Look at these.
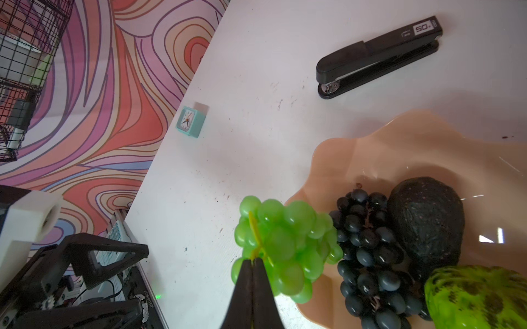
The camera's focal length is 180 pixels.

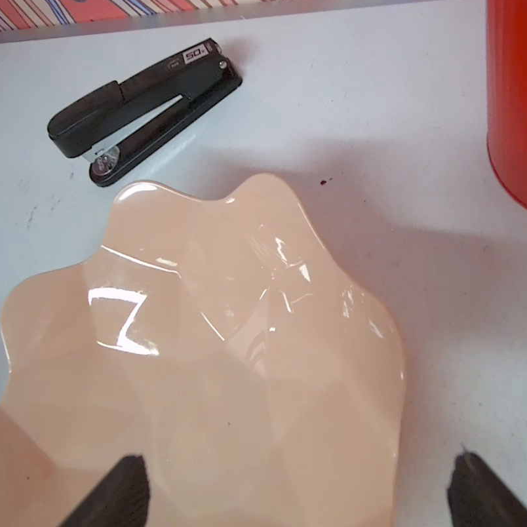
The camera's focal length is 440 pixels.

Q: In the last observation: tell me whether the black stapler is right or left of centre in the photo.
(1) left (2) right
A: 1
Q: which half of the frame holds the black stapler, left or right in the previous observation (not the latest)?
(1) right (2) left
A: 1
